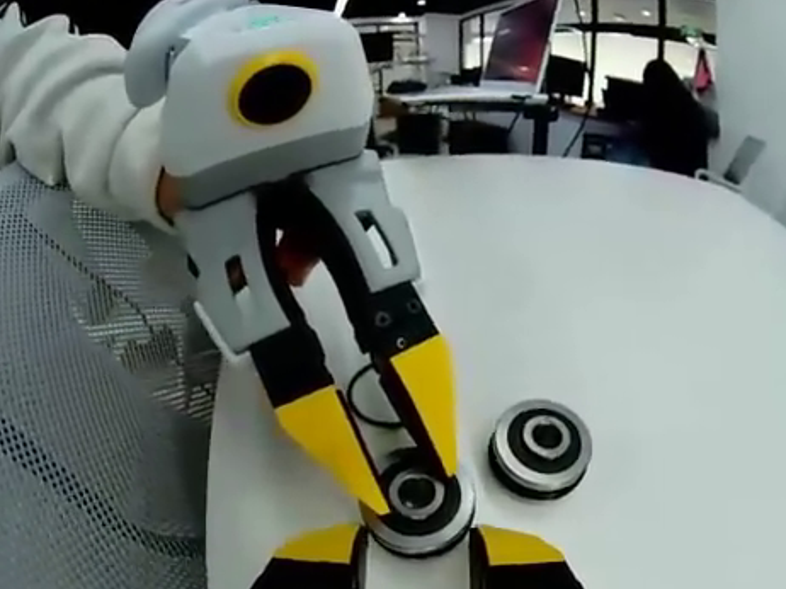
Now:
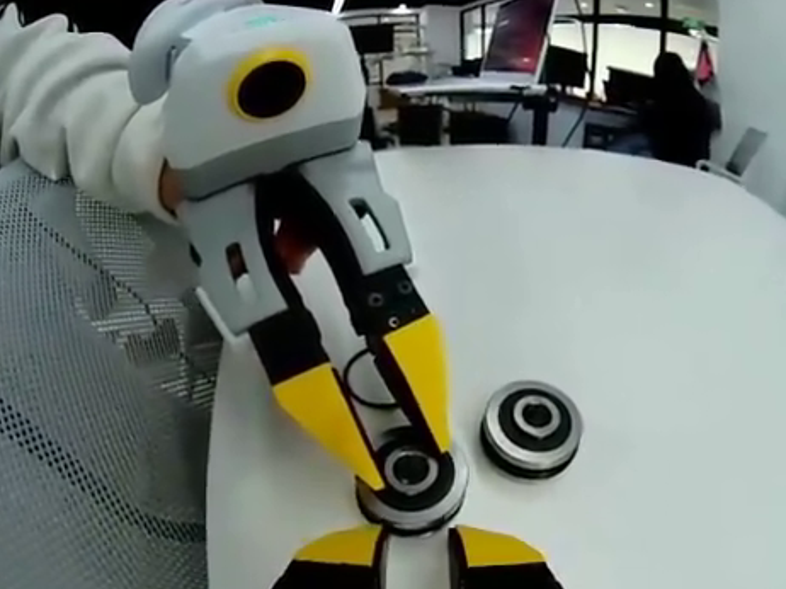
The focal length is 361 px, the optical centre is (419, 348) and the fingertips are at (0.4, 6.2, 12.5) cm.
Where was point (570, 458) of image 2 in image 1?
[579, 479]
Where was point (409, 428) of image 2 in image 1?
[414, 449]
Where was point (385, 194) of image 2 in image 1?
[392, 206]
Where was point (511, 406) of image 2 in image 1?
[520, 426]
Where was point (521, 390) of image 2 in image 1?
[531, 410]
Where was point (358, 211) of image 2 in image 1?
[364, 224]
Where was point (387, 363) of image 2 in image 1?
[392, 383]
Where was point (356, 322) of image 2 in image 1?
[361, 339]
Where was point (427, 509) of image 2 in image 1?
[433, 533]
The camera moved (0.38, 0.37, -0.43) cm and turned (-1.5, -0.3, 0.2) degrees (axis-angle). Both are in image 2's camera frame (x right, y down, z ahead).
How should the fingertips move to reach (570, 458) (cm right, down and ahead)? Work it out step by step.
Same point in image 1: (579, 479)
Lens distortion: too large to triangulate
Depth by eye ~ 13.4 cm
Right of the camera ~ 6.2 cm
Down from the camera ~ 4.5 cm
From the fingertips = (right, down, depth) - fingertips = (6.2, 4.5, 13.4) - (0.4, 6.2, 12.5) = (5.8, -1.7, 0.9) cm
Would the fingertips close on that exact spot? no
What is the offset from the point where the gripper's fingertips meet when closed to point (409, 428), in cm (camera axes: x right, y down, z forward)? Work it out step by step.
Same point in image 1: (414, 449)
Lens distortion: too large to triangulate
Depth by eye ~ 13.9 cm
Right of the camera = (x - centre x) * depth / focal length = (409 - 419) * 13.9 / 361 = -0.4 cm
Down from the camera = (y - centre y) * depth / focal length = (428 - 348) * 13.9 / 361 = 3.1 cm
From the fingertips = (right, down, depth) - fingertips = (-0.4, 3.1, 13.9) - (0.4, 6.2, 12.5) = (-0.8, -3.1, 1.4) cm
Would the fingertips close on that exact spot? no
